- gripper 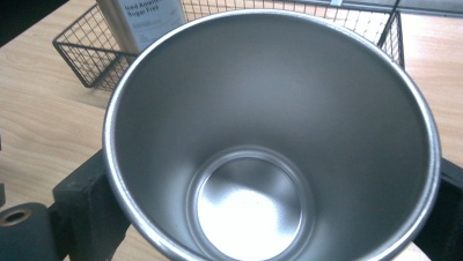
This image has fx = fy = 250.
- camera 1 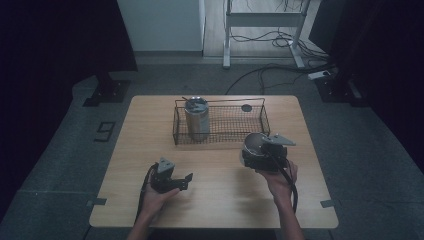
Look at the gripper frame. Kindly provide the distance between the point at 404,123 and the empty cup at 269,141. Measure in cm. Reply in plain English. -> ~5.9 centimetres
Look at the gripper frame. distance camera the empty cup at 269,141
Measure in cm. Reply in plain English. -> Depth: 12.2 centimetres.
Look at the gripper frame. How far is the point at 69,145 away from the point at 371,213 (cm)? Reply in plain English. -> 33.0 centimetres
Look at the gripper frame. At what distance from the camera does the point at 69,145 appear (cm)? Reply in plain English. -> Somewhere near 30.4 centimetres.
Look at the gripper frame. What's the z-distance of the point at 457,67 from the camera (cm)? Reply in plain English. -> Close to 31.4 centimetres.
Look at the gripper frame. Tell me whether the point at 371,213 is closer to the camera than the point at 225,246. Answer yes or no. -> Yes.
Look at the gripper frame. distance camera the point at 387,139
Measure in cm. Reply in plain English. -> It's about 7.8 centimetres away.
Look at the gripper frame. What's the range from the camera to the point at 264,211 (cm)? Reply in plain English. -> About 11.2 centimetres from the camera.
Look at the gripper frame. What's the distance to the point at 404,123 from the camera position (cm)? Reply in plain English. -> Roughly 7.3 centimetres.
